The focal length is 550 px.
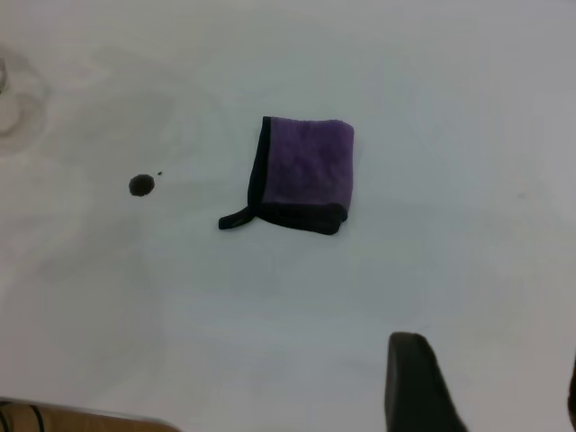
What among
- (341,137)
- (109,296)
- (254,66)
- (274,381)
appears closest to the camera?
(274,381)

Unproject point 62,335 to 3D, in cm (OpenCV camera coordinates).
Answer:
(-19.8, 10.3, 49.5)

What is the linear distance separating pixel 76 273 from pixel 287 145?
0.795 feet

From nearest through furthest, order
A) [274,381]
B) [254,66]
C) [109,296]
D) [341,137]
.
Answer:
[274,381]
[109,296]
[341,137]
[254,66]

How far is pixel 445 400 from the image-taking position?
0.303 ft

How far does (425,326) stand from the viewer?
0.489m

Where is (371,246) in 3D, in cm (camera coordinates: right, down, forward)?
(8.5, 2.5, 53.0)

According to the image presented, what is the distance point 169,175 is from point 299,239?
6.18 inches

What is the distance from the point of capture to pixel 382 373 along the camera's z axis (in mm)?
469

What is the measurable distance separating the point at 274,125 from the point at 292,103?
5.9 centimetres

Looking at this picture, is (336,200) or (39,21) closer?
(336,200)

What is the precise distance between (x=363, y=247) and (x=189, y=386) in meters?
0.204

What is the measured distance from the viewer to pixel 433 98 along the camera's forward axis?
2.035 ft

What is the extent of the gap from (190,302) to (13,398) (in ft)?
0.546

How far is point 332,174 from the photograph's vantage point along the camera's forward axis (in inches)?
21.65

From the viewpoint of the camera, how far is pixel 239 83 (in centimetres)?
64.1

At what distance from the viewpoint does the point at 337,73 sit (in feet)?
2.115

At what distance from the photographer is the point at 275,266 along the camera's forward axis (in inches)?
20.55

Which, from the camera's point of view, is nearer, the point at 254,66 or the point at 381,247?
the point at 381,247

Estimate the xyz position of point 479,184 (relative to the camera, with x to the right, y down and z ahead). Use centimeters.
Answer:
(20.0, -3.7, 56.2)

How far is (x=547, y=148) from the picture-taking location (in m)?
0.581

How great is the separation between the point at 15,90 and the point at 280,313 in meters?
0.417

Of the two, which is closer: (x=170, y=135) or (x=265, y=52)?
(x=170, y=135)
